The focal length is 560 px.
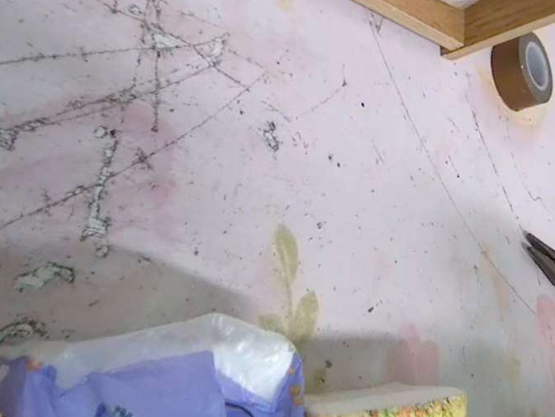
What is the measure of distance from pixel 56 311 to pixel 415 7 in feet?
0.802

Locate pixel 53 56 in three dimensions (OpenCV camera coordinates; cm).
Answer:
(-7.9, -5.3, 21.4)

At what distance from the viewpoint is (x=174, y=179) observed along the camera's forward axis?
238 mm

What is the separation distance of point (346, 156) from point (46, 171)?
0.150 metres

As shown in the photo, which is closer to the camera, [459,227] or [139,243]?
[139,243]

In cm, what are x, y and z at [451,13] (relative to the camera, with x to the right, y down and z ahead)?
(11.6, -12.2, 34.8)

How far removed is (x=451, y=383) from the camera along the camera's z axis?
0.335 metres

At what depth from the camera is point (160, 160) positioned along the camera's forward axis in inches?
9.28

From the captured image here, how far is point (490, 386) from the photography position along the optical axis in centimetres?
35.9

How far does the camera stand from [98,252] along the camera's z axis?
0.712 feet

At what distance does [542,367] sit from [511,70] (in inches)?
8.33

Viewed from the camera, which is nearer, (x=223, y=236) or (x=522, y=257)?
(x=223, y=236)

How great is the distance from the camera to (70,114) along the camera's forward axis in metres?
0.216

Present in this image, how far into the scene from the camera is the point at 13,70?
0.206 m

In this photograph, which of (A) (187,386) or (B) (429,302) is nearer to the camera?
(A) (187,386)

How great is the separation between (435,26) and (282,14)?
113 mm

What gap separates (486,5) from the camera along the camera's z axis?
34.3 centimetres

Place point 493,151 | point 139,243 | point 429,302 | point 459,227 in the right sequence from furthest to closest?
1. point 493,151
2. point 459,227
3. point 429,302
4. point 139,243

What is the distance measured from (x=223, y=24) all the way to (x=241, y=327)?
0.422 ft

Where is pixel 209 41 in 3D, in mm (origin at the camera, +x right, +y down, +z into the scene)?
(-29, -72, 255)

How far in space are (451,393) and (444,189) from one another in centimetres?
13.3

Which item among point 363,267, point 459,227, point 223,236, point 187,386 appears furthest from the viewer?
point 459,227

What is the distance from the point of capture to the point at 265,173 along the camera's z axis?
0.874ft
